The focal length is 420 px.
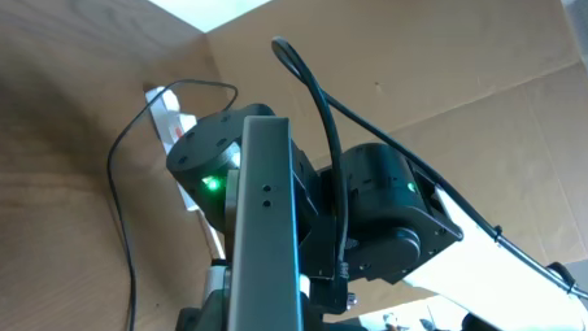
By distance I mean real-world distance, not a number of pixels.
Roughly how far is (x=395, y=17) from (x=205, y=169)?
0.867m

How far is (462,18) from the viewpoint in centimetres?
95.1

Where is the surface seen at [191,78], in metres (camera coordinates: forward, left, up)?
(0.896, 0.221, 0.187)

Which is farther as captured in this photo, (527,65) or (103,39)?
(527,65)

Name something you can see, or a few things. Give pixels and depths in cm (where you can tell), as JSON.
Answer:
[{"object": "black cable", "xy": [125, 235]}, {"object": "socket", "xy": [164, 118], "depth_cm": 66.0}]

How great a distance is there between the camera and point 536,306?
12.49 inches

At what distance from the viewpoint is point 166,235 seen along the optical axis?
588 millimetres

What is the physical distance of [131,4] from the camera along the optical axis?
0.738 meters

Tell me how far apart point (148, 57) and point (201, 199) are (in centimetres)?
56.3

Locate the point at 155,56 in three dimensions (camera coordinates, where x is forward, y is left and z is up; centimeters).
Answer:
(75.3, 25.3, 19.8)

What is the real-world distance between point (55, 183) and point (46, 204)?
0.092ft

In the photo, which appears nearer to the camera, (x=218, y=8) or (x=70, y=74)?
(x=70, y=74)

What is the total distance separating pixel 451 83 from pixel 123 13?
0.701m

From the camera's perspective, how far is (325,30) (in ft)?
3.340

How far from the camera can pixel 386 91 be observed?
100.0cm

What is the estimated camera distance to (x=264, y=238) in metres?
0.083

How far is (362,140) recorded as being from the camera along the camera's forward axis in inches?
39.61

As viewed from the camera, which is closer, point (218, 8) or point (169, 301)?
point (169, 301)
